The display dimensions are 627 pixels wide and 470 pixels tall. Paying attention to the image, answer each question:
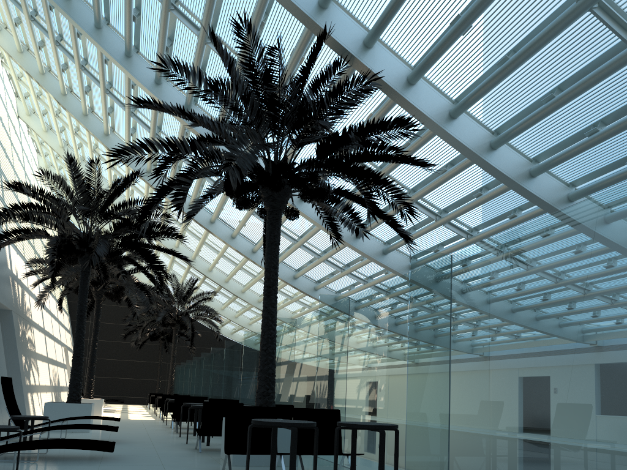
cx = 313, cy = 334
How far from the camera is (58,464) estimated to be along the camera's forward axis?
23.2ft

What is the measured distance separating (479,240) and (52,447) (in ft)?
35.2

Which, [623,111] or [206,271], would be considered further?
[206,271]

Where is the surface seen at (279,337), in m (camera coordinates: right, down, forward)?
(-0.70, 0.07, 11.01)

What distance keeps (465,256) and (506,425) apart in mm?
1830

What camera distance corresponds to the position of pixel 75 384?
12.7 meters

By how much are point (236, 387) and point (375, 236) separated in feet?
20.3

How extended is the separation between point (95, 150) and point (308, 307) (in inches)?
440

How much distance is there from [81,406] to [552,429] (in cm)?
1084

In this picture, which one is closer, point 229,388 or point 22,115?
point 229,388

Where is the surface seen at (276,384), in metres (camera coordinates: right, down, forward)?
(-0.76, 1.02, 10.90)

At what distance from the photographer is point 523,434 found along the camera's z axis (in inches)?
180

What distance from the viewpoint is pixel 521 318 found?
15.4 feet

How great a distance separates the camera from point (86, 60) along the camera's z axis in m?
16.4

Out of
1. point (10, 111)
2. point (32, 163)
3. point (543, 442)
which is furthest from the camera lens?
point (32, 163)

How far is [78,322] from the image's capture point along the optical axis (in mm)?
12950

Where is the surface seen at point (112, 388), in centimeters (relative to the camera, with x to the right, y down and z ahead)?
(-1353, 369, 3602)

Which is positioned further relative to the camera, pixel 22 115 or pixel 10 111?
pixel 22 115

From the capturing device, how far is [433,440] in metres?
5.54

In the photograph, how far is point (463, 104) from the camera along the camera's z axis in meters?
9.12

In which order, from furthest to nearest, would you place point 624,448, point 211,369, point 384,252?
1. point 211,369
2. point 384,252
3. point 624,448

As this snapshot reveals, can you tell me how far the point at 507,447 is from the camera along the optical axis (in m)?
4.75

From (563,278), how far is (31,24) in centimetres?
1835
